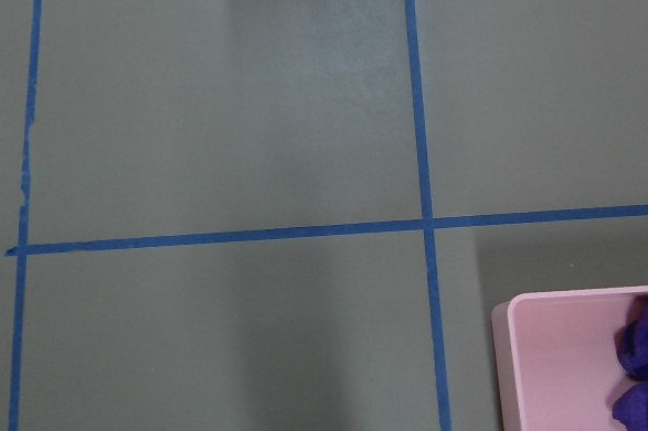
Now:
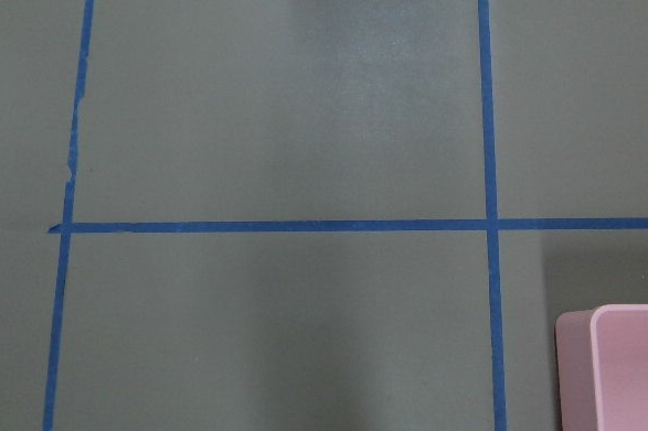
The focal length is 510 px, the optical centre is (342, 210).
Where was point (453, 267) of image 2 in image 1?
[392, 266]
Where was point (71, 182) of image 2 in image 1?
[25, 206]
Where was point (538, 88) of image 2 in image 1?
[465, 92]
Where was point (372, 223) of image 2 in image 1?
[314, 229]
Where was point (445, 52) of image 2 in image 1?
[377, 62]
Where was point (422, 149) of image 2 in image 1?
[359, 156]
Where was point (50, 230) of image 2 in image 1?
[6, 253]
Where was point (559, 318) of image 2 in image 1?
[493, 310]
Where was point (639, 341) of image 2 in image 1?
[570, 327]
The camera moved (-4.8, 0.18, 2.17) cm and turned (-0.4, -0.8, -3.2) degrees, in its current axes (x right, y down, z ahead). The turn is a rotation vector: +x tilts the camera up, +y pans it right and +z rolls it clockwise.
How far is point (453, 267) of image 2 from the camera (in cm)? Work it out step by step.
Match in image 1: (392, 266)
Lens distortion: small
Without the rotation = (392, 266) rotated by (0.4, 0.8, 3.2) degrees = (396, 265)
Parallax in x = 396 - 453 = -57 px
Pixels from centre = 396 - 342 = 54 px
Depth = (focal length × move right - pixels from centre × move ahead) / parallax = (510 × (-4.8) - 54 × 2.17) / (-57) = (-2448 - 117.18) / (-57) = -2565.18 / (-57) = 45.0 cm
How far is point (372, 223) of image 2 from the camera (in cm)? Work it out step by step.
Match in image 1: (314, 229)
Lens distortion: small
Without the rotation = (314, 229) rotated by (0.4, 0.8, 3.2) degrees = (320, 224)
Parallax in x = 320 - 372 = -52 px
Pixels from centre = 320 - 342 = -22 px
Depth = (focal length × move right - pixels from centre × move ahead) / parallax = (510 × (-4.8) - (-22) × 2.17) / (-52) = (-2448 - (-47.74)) / (-52) = -2400.26 / (-52) = 46.2 cm
